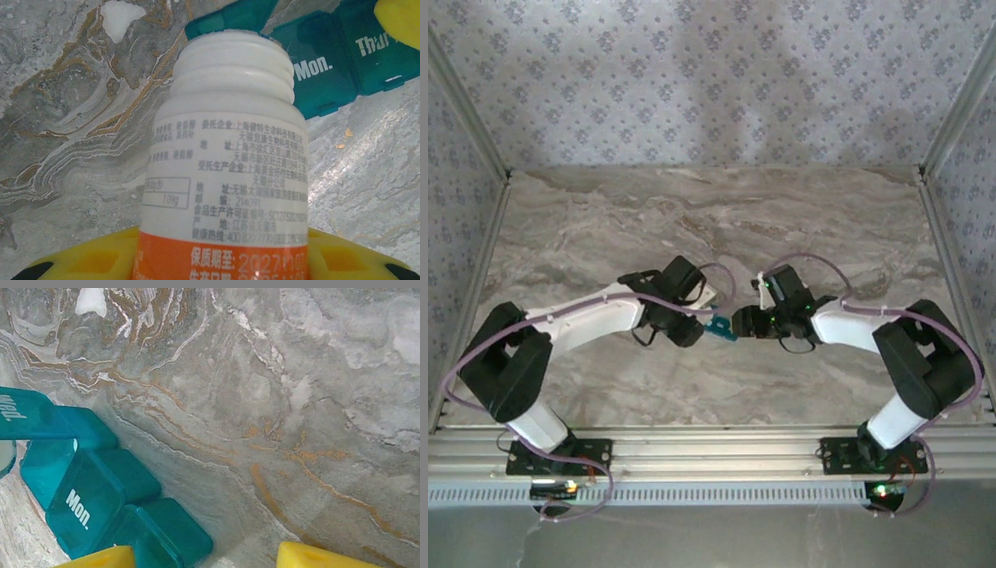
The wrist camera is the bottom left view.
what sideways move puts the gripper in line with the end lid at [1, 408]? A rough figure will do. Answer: 7 cm left
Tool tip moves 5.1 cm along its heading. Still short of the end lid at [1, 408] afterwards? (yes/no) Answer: no
